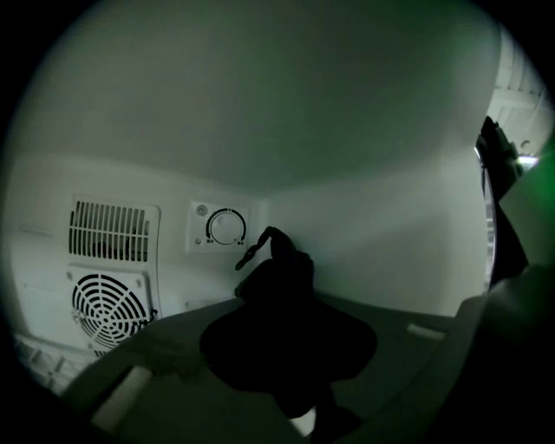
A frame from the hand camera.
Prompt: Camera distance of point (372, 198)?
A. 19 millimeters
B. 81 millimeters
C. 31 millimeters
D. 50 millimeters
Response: B

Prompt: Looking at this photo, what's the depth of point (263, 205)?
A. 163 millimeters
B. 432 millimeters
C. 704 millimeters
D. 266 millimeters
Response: A

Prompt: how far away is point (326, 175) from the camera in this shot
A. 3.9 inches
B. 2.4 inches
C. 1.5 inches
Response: A

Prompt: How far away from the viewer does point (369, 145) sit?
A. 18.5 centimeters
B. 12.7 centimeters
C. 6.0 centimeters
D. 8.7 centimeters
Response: C

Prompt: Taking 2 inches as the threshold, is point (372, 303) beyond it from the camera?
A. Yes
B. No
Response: A

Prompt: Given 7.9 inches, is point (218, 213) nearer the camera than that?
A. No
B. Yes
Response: B

